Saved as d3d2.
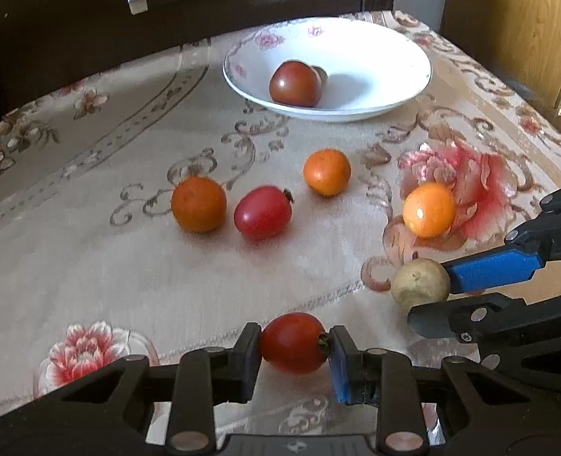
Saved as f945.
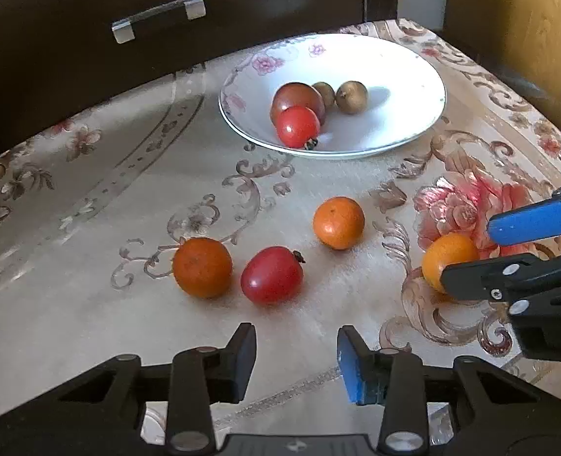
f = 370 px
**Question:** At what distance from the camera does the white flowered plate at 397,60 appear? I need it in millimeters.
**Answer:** Along the camera's viewing axis, the white flowered plate at 397,60 is 300 mm out.

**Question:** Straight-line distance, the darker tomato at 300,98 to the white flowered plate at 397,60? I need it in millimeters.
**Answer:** Measured point to point, the darker tomato at 300,98 and the white flowered plate at 397,60 are 125 mm apart.

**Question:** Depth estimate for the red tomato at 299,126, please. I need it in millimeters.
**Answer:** The red tomato at 299,126 appears at a camera distance of 227 mm.

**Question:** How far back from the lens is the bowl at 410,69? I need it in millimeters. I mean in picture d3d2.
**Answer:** The depth of the bowl at 410,69 is 294 mm.

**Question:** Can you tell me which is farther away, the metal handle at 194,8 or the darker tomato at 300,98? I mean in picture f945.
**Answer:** Given the metal handle at 194,8 and the darker tomato at 300,98, the farther one from the lens is the metal handle.

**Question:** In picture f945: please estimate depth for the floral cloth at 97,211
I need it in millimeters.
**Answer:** The floral cloth at 97,211 has a depth from the camera of 264 mm.

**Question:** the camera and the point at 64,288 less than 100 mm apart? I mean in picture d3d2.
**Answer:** no

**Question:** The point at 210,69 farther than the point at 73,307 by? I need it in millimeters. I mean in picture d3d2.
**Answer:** Behind the point at 73,307, at a greater camera distance, sits the point at 210,69, by 152 mm.

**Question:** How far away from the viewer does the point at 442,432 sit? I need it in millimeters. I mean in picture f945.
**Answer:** The camera sees the point at 442,432 at a depth of 147 mm.

